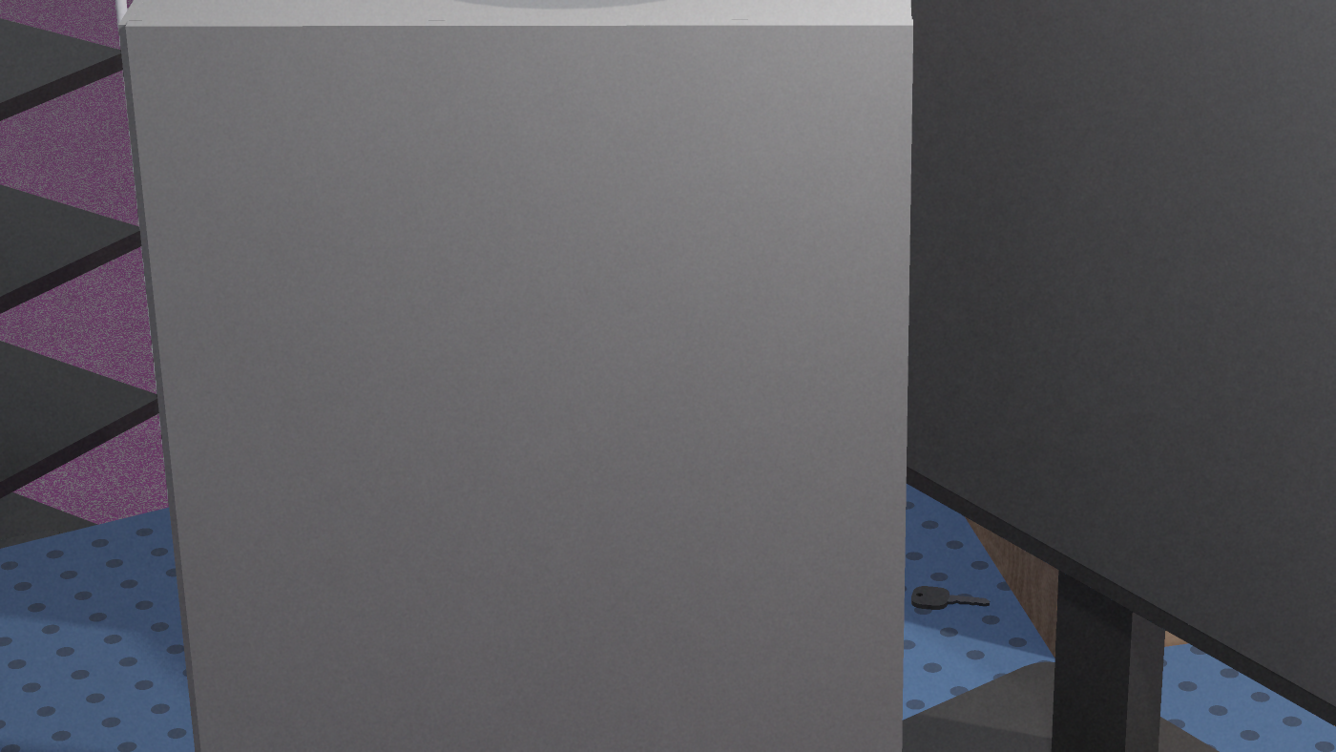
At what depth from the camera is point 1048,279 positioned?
5.047 feet

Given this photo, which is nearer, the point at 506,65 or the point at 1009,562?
the point at 506,65

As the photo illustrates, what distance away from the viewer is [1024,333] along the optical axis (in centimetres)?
156.6

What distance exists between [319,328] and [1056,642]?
0.547 m

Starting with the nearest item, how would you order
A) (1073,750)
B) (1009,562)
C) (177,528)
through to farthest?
(177,528), (1073,750), (1009,562)

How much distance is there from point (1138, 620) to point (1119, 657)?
0.082 ft

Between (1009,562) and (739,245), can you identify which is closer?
(739,245)

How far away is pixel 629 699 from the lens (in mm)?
1314

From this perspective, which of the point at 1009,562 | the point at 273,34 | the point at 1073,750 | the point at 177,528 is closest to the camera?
the point at 273,34

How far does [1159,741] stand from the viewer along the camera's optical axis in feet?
5.514

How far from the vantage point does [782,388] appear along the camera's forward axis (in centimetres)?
124.4

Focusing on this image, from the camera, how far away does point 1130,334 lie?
4.920ft

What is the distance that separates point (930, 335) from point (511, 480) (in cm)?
42.0

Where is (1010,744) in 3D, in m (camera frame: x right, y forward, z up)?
(0.187, 1.681, -0.202)

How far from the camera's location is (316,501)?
50.36 inches

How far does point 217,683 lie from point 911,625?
1.967 feet

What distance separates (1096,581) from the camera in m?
1.576

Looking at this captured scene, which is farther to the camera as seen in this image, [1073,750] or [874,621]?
[1073,750]

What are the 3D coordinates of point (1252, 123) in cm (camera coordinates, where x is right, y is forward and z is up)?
(26.5, 139.1, 11.4)

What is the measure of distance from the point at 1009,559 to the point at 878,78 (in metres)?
0.713

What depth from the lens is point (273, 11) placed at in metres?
1.203

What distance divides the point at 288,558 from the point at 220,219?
156 mm

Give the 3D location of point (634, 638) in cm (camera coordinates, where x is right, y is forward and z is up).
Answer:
(-1.4, 130.1, -11.1)
